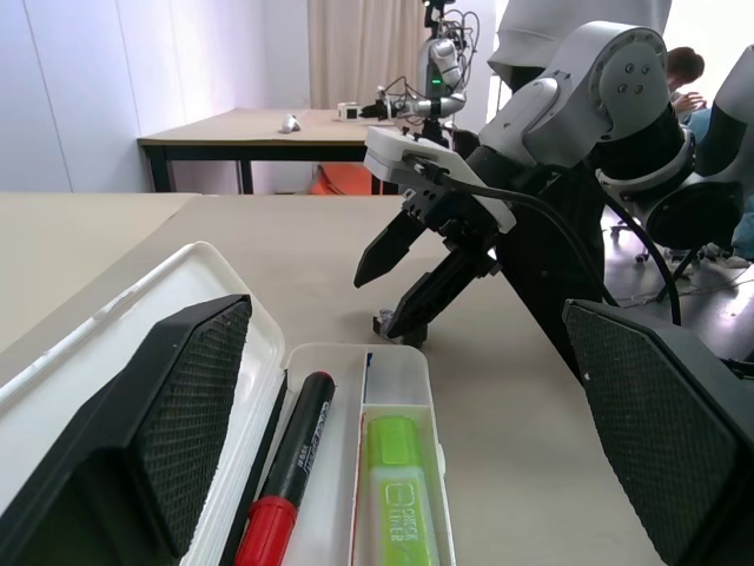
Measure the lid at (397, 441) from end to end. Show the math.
Real span ≈ 2.4 cm
Edges: (367, 443), (418, 440)
Span in the image = √((418 - 367)² + (443 - 440)²) = 51 px
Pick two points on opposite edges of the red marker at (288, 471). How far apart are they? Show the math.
Real span ≈ 1.7 cm
Edges: (272, 466), (308, 478)
Span in the image = √((308 - 272)² + (478 - 466)²) = 38 px
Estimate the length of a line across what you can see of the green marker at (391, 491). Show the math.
Real span ≈ 2.4 cm
Edges: (369, 492), (427, 490)
Span in the image = √((427 - 369)² + (492 - 490)²) = 58 px
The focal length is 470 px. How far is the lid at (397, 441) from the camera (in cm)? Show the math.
Depth = focal length · real span / span in the image = 470 · 2.4 / 51 = 22.1 cm
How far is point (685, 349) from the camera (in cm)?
7.0
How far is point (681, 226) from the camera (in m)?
0.347
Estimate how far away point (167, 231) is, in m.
0.558
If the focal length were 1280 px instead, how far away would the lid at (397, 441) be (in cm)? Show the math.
Depth = focal length · real span / span in the image = 1280 · 2.4 / 51 = 60.2 cm
